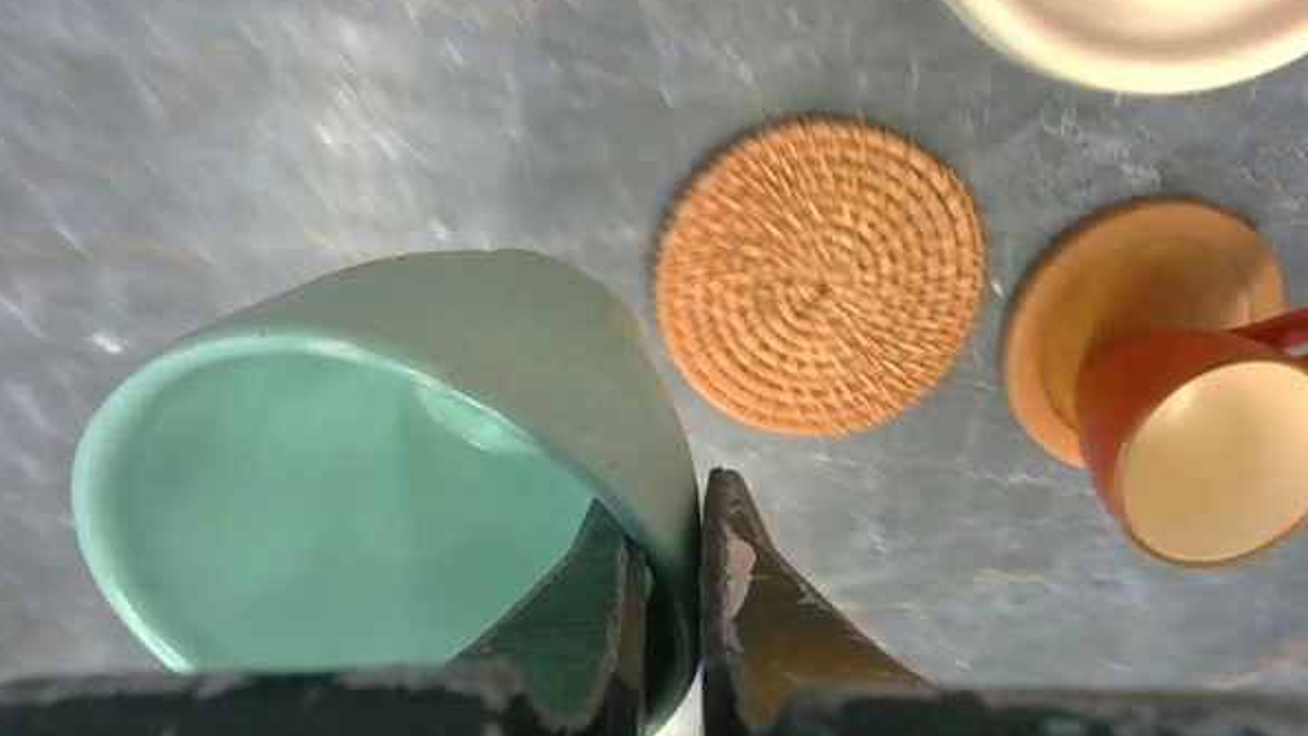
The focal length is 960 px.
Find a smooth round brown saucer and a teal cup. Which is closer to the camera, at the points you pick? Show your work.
Smooth round brown saucer: pixel (1163, 263), depth ~ 28.9 cm
Teal cup: pixel (346, 466), depth ~ 15.9 cm
Depths: 15.9 < 28.9
Closer to the camera: teal cup
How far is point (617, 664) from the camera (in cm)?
7.7
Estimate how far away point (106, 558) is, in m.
0.131
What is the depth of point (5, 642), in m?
0.315
